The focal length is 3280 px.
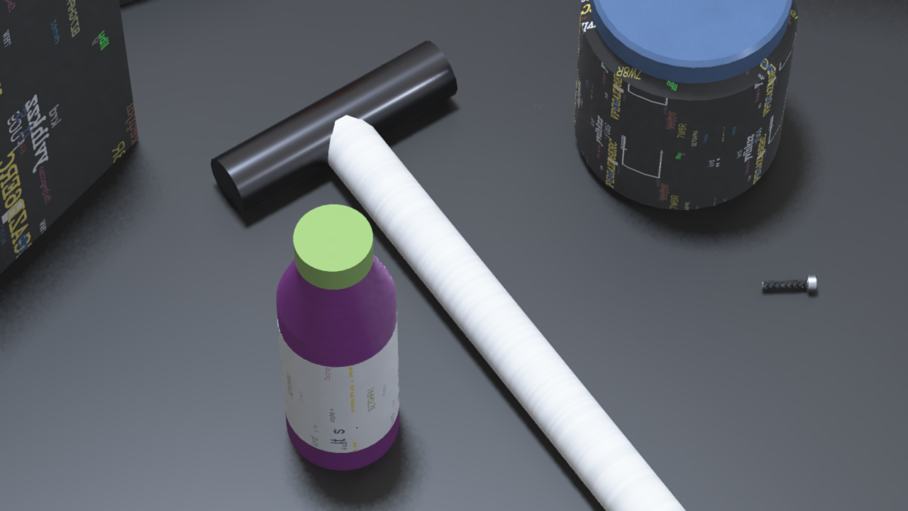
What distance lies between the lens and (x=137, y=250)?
4.580 feet

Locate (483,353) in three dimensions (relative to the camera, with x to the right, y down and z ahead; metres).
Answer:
(0.012, 0.041, 1.353)

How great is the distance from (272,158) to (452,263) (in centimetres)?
9.3

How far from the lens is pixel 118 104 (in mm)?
1392

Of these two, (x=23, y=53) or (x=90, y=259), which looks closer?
(x=23, y=53)

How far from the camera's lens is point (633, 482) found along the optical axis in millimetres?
1308

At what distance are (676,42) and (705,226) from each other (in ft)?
0.363

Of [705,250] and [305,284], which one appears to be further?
[705,250]

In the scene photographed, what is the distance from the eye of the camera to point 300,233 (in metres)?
1.235

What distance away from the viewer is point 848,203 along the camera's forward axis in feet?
4.625

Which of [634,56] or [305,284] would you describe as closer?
[305,284]

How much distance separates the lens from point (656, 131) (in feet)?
4.444

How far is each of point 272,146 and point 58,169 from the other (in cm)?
9.1

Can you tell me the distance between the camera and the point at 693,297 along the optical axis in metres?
1.384

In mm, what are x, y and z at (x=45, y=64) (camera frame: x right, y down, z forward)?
(-164, -77, 1320)

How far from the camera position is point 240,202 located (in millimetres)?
1392

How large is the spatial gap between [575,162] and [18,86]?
25.4 cm
